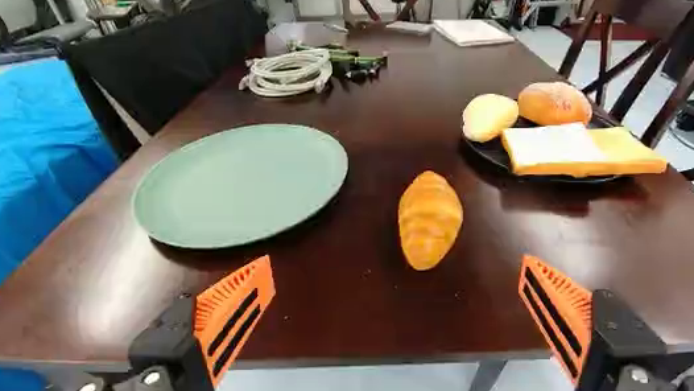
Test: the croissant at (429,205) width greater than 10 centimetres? No.
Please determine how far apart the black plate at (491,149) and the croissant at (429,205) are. 19.6 centimetres.
